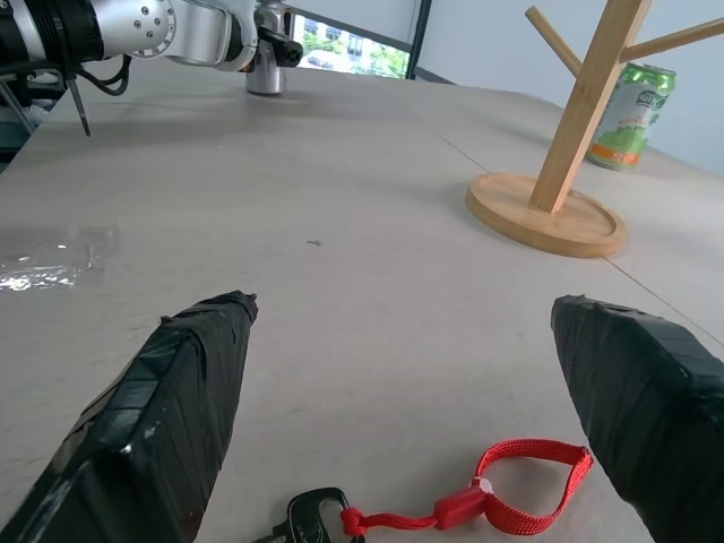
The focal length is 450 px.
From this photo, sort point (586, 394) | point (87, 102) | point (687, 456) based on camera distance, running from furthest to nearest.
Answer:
point (87, 102), point (586, 394), point (687, 456)

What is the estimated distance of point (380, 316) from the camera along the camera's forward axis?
0.231m

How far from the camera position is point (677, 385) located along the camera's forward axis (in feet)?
0.204

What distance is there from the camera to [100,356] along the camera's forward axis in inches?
7.13

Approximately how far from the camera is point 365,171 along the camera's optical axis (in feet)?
1.294

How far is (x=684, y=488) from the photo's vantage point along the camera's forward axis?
0.062 meters

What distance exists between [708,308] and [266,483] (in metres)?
0.302

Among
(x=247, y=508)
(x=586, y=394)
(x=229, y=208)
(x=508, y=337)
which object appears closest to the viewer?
(x=586, y=394)

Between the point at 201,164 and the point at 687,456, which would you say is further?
the point at 201,164

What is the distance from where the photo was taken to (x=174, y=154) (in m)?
0.359

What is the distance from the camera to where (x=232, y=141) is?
0.403 m

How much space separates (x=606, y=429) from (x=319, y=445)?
0.357 feet

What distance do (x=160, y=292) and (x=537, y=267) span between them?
0.237 metres

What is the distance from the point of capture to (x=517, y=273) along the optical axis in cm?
29.3

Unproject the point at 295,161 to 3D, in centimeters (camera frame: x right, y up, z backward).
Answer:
(-5.2, 9.6, -38.7)

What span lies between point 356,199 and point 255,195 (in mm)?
77

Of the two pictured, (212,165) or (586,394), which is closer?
(586,394)

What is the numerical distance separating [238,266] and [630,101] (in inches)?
20.26

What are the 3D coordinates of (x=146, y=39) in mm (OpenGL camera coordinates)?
(-166, 186, -350)

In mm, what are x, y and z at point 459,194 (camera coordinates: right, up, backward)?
(91, 68, -390)

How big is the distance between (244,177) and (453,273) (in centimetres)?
17.6

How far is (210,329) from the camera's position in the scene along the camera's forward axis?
7.8 cm

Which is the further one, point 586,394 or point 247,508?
point 247,508
